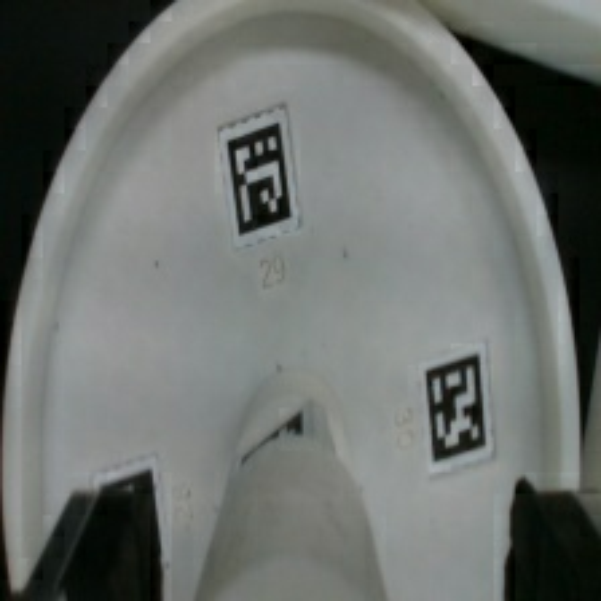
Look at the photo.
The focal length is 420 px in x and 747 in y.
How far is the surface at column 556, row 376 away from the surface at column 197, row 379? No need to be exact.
Just about 134 millimetres.
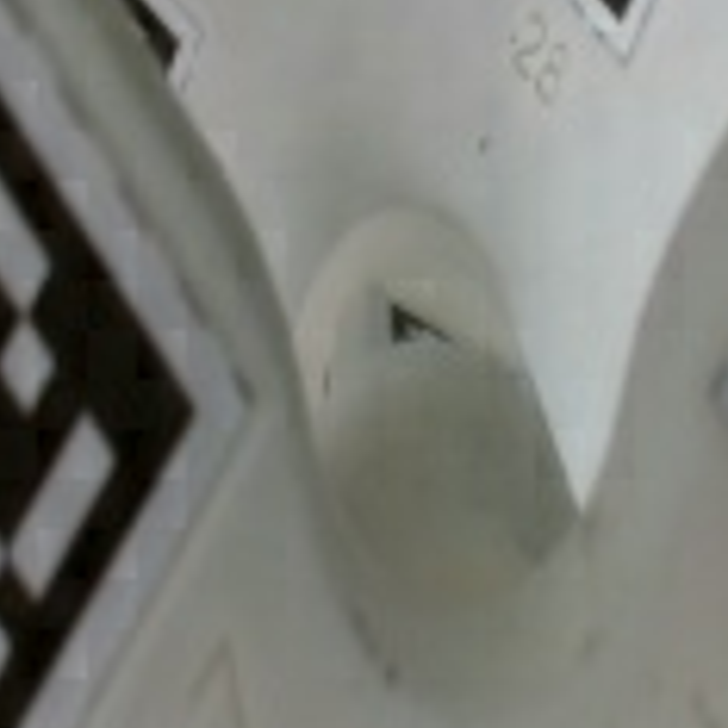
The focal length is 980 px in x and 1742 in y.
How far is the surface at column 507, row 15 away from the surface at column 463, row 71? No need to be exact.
Just about 9 millimetres.
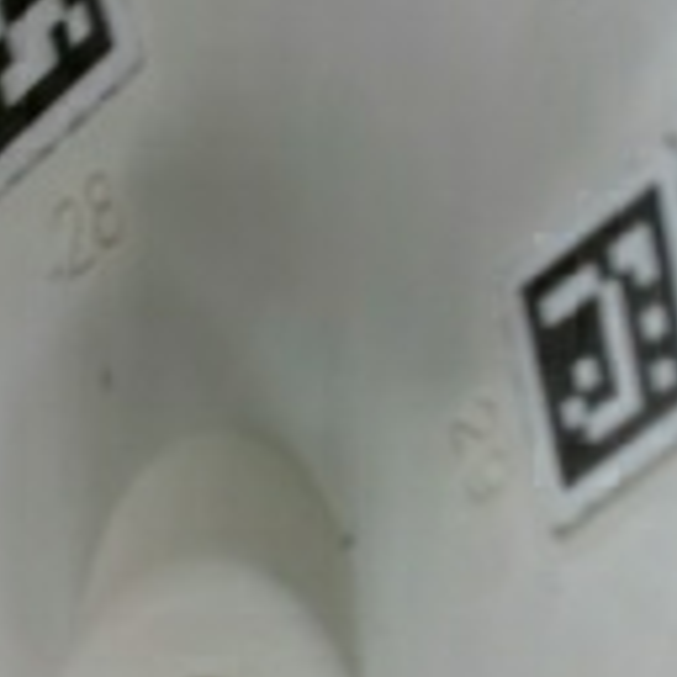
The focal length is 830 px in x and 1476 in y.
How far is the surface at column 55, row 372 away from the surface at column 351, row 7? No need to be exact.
Just about 51 millimetres.
